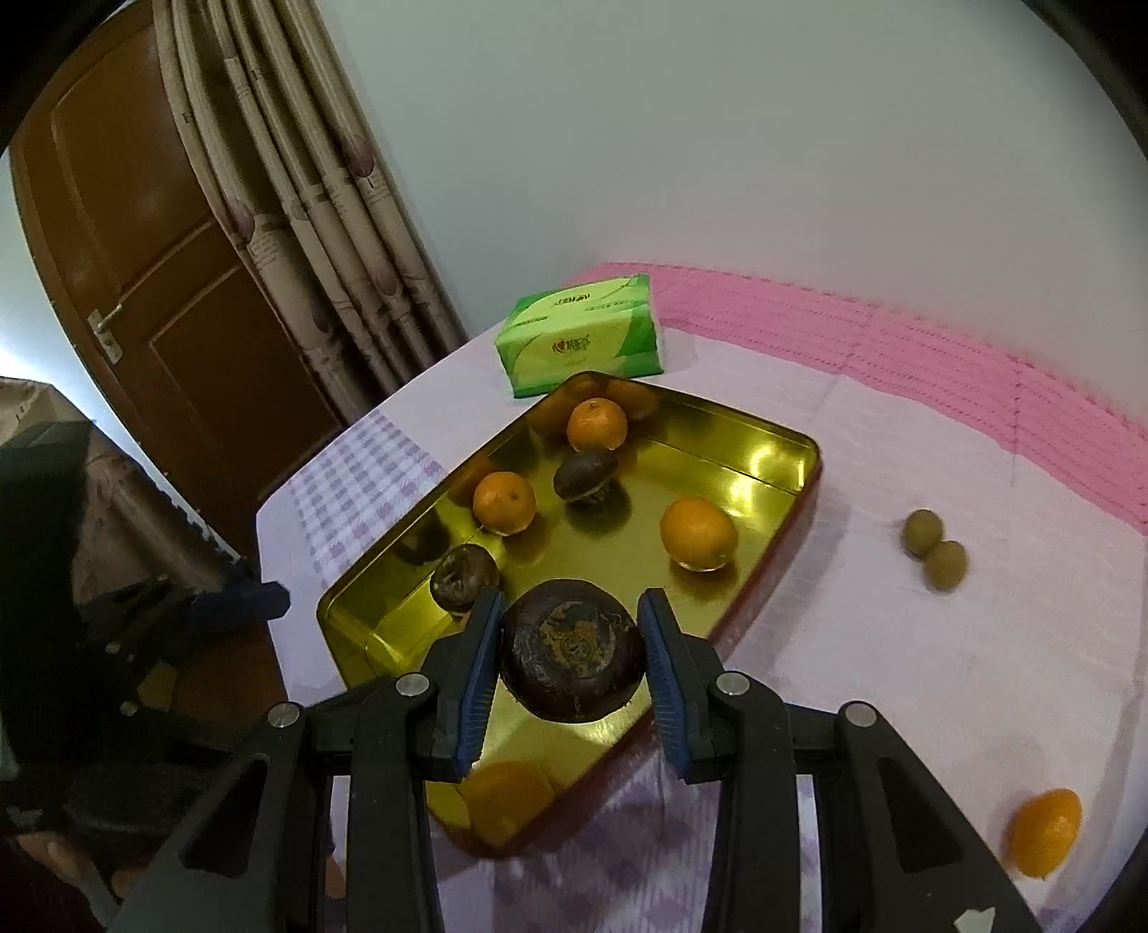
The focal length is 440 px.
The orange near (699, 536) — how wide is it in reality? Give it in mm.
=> 40 mm or so.
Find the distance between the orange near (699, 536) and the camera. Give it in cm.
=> The camera is 20.2 cm from the orange near (699, 536).
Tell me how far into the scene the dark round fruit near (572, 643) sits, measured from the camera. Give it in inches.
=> That's 4.0 in.
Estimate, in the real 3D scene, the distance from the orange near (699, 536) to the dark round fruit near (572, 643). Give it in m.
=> I'd say 0.119 m.
